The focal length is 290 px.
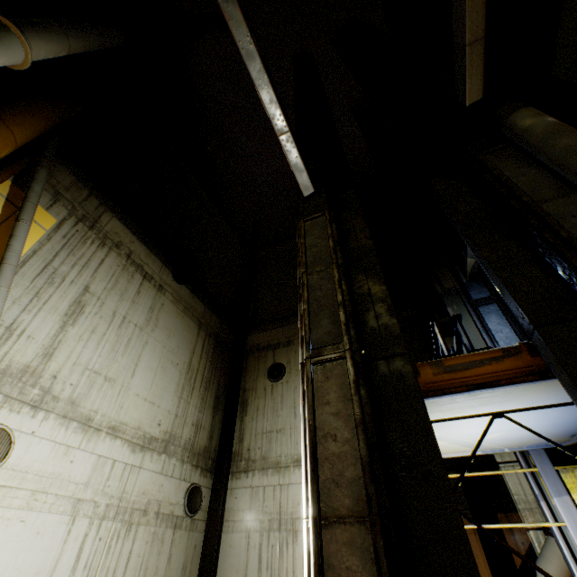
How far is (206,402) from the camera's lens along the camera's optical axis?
34.3ft

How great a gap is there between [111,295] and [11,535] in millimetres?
5105

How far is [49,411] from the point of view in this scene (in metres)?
5.95

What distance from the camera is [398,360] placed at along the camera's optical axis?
11.0ft

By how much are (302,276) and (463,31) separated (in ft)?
14.0

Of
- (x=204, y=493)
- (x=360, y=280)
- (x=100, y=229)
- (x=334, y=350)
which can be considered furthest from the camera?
(x=204, y=493)

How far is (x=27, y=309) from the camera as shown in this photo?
6.10 m

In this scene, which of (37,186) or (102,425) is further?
(102,425)

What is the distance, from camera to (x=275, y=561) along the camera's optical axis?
25.5 feet

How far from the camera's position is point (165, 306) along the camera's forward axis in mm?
9898

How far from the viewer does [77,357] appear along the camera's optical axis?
22.2ft

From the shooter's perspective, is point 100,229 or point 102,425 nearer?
point 102,425

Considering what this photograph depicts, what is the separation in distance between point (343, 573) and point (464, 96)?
6423 millimetres

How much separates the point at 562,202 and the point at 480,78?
2521mm

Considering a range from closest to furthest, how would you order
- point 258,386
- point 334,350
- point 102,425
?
point 334,350 < point 102,425 < point 258,386

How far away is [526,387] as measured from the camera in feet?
10.7

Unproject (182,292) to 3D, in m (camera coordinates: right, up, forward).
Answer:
(-4.02, -0.15, 10.94)

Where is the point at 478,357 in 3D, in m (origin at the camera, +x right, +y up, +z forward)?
(2.27, -0.83, 3.46)

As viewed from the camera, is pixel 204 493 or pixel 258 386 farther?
pixel 258 386

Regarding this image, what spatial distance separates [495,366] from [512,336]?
4149 mm

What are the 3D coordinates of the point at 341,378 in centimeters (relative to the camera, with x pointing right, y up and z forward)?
(58, -99, 319)

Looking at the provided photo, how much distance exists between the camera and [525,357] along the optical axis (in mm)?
3240

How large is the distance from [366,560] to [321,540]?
36 centimetres
